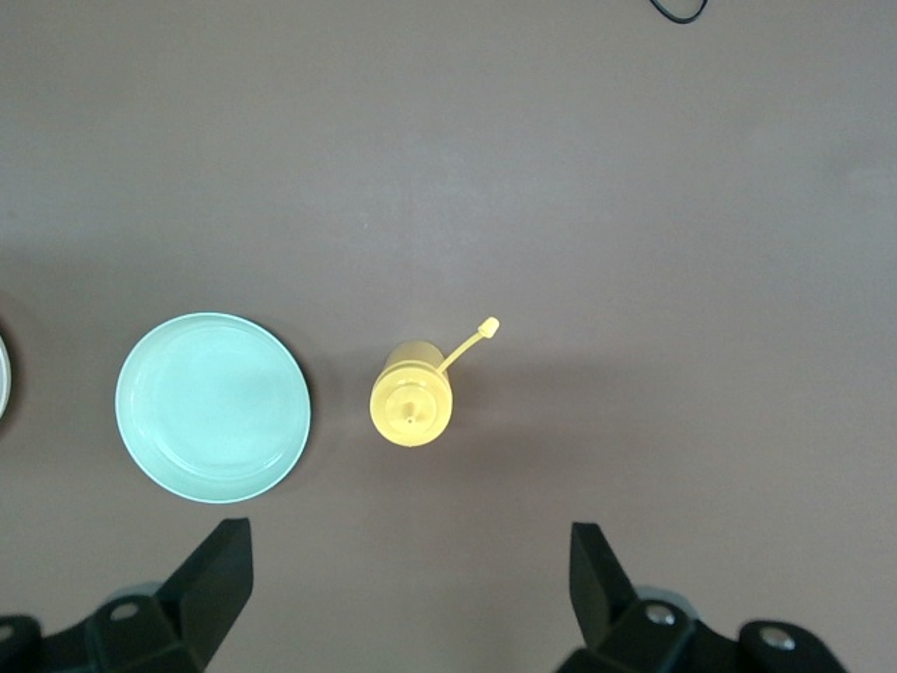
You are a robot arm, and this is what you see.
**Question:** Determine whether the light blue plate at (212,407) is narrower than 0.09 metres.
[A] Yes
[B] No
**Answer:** B

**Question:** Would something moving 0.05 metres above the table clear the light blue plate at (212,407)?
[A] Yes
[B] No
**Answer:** A

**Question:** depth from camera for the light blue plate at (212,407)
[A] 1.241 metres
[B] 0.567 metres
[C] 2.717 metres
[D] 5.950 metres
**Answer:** B

